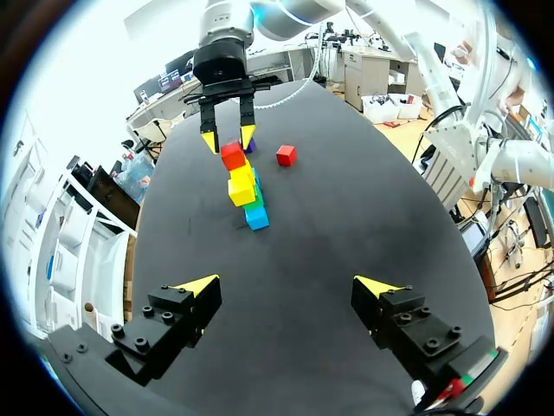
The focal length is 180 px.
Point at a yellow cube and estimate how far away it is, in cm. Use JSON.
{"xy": [241, 190], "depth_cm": 24.3}
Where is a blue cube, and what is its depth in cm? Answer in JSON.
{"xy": [256, 217], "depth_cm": 28.6}
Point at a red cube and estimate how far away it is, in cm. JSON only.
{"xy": [234, 158], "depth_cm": 25.0}
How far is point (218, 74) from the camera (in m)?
0.188
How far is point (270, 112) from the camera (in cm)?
53.5
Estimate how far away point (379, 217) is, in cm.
28.2
